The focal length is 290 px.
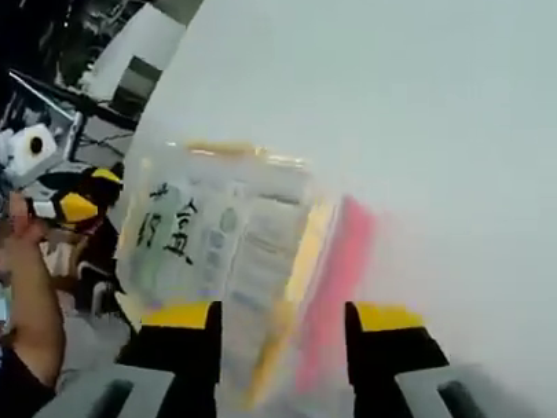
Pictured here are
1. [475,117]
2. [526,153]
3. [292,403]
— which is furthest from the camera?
[292,403]

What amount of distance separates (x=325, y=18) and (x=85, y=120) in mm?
683

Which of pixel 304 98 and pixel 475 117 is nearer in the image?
pixel 475 117

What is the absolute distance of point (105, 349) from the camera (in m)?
0.73

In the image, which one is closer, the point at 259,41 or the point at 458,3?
the point at 458,3

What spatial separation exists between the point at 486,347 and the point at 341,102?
237 millimetres

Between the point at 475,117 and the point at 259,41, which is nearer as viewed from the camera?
the point at 475,117

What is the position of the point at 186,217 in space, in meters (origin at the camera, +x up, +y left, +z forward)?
(-0.008, 0.069, 0.213)

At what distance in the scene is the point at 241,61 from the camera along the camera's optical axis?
0.39 m

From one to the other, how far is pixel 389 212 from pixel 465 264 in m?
0.07

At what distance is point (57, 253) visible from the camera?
1123 mm

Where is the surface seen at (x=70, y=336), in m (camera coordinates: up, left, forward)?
(-0.410, 0.625, 0.661)

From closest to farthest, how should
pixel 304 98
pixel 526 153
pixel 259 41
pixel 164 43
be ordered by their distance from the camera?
pixel 526 153, pixel 304 98, pixel 259 41, pixel 164 43

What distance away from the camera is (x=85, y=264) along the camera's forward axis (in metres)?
1.07

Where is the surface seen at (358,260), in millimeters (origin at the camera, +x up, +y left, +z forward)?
(-40, -60, 212)

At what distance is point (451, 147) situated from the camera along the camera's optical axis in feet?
0.60

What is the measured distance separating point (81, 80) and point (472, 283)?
2.89 m

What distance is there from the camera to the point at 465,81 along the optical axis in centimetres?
18.0

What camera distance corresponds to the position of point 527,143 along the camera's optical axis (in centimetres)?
14.3

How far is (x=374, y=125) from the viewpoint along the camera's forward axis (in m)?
0.23

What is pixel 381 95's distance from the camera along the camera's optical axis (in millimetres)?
229

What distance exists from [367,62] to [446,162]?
129mm

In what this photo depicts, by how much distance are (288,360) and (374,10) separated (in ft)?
1.18
